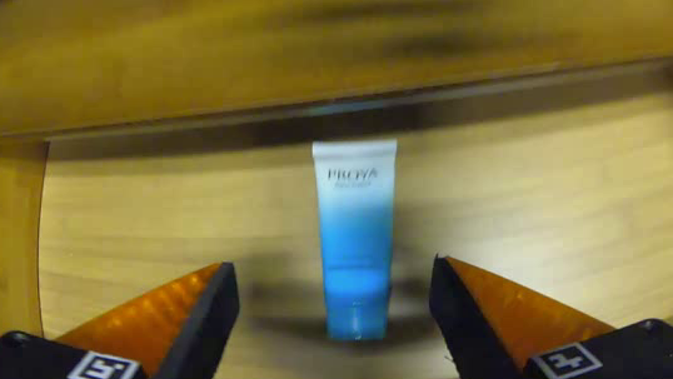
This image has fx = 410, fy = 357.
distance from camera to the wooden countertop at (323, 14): 133mm.
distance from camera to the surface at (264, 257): 224mm.
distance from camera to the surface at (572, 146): 210mm.
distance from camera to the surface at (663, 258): 184mm.
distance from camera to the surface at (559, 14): 117mm.
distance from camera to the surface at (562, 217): 202mm.
